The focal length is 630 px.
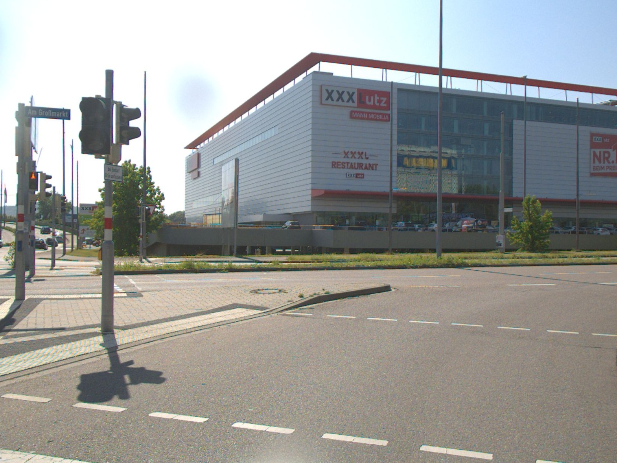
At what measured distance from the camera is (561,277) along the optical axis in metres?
18.6

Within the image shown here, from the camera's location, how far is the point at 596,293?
1422cm

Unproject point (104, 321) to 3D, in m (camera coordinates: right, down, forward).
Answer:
(-2.83, 1.20, 8.85)

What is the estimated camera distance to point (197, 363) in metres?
6.99

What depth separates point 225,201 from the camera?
4391 centimetres

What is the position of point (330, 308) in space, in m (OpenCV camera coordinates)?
(0.40, 1.32, 11.44)

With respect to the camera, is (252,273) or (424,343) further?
(252,273)

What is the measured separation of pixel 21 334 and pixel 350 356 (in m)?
4.42

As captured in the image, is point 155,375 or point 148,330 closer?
point 155,375

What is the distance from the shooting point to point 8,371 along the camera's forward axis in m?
6.46

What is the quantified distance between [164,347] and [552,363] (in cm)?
464

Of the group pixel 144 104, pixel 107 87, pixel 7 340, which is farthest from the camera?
pixel 144 104

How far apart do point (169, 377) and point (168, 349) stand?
1532 mm

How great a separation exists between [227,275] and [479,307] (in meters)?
9.13

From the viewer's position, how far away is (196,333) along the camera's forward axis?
892cm

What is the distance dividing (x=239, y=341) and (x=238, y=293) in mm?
4387

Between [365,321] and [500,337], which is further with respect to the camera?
[365,321]

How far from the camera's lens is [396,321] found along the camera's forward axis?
10.3 meters

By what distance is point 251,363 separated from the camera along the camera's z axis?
7.06 metres

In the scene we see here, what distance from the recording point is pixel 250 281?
54.8ft

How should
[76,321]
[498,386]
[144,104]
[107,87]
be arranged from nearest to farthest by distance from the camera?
[498,386], [107,87], [76,321], [144,104]

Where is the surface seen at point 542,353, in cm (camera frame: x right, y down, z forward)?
(291, 145, 792)

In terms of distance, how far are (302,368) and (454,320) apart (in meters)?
4.15
